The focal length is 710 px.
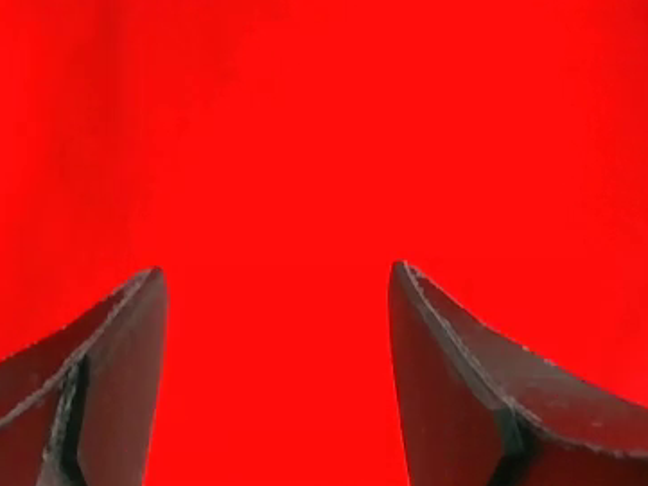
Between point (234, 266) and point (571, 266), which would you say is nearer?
point (234, 266)

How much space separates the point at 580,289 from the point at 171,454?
0.253m

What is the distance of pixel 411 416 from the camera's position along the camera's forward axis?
0.123 m

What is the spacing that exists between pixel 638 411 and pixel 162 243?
232 mm

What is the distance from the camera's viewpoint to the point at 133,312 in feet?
0.373

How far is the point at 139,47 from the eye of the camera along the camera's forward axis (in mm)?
251

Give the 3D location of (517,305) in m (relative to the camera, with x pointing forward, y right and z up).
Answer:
(0.406, 0.109, -0.035)

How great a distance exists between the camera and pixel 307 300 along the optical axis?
334 mm

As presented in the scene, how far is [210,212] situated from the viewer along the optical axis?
294mm

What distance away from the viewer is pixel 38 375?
0.087 m

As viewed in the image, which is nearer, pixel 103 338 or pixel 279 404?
pixel 103 338

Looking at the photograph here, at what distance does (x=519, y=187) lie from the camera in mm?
377

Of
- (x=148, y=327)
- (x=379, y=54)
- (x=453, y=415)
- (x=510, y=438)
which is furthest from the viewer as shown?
(x=379, y=54)

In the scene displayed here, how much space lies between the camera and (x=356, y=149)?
12.56 inches

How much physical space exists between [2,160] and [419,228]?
198mm

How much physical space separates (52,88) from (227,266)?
0.350ft

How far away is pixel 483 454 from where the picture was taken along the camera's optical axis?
0.081 m

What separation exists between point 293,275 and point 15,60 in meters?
0.152

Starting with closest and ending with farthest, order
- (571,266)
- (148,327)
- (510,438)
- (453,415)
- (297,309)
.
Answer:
(510,438)
(453,415)
(148,327)
(297,309)
(571,266)

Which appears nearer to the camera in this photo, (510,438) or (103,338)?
(510,438)

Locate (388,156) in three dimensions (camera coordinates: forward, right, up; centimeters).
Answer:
(33.0, 3.0, 4.1)

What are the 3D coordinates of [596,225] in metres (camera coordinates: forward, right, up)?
(0.414, 0.157, 0.011)

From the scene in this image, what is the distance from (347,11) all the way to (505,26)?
0.290 feet
